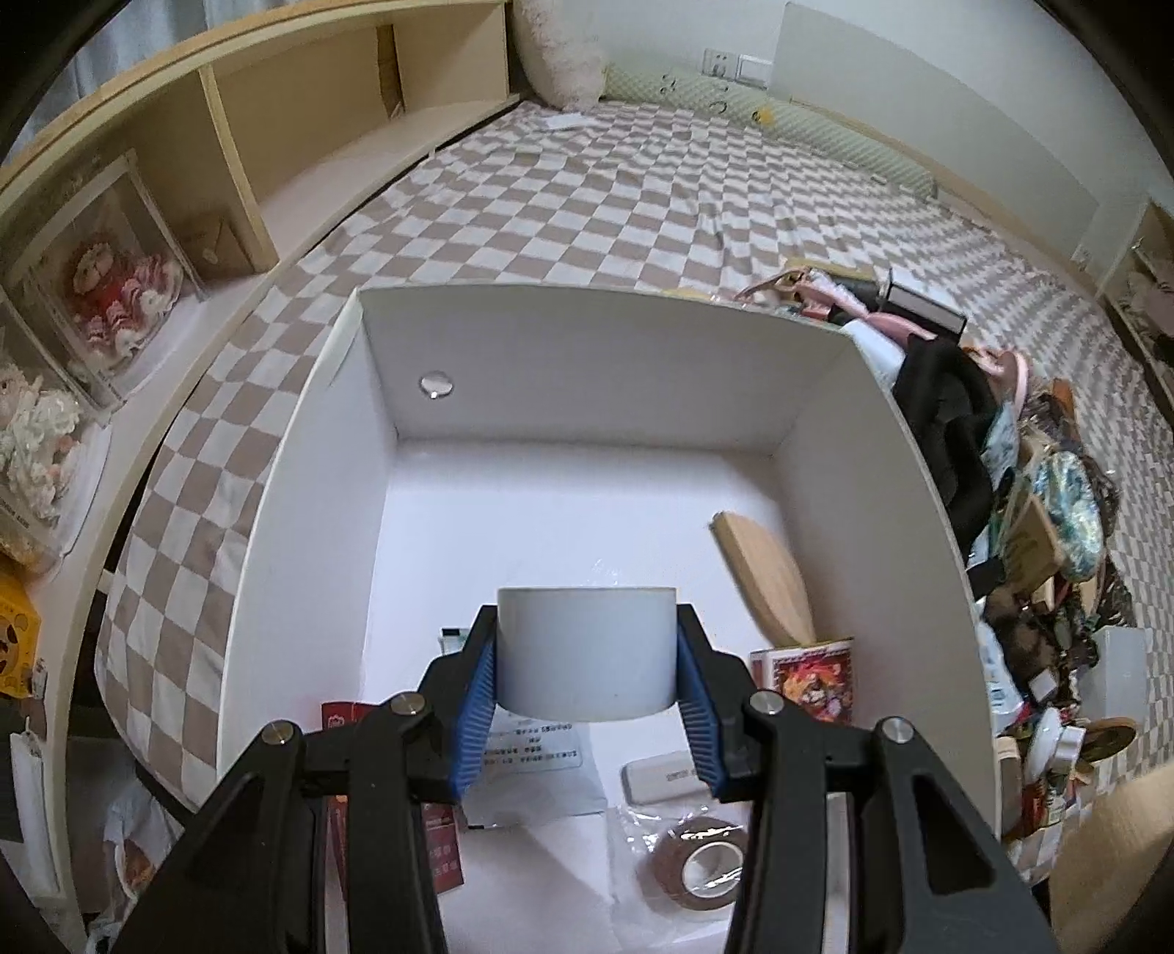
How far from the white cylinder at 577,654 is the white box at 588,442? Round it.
I get 20 cm.
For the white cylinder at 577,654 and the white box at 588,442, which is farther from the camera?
The white box is more distant.
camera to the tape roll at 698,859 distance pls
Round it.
15 cm, roughly.
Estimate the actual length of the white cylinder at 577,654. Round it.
Approximately 4 cm.
